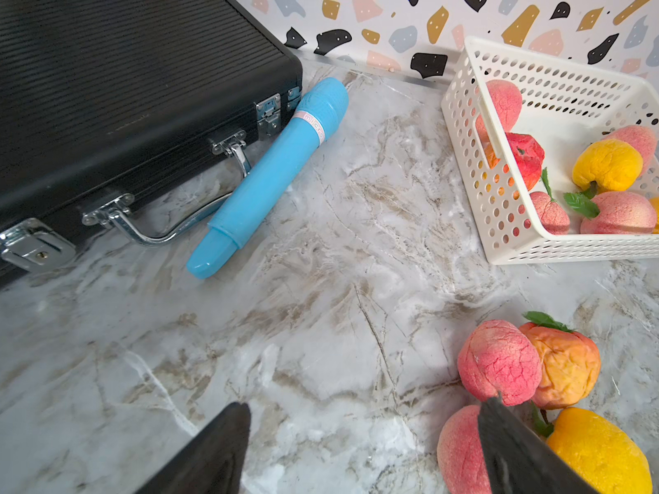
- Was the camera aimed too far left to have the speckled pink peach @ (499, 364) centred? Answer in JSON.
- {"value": "yes"}
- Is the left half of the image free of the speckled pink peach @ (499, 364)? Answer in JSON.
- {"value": "yes"}
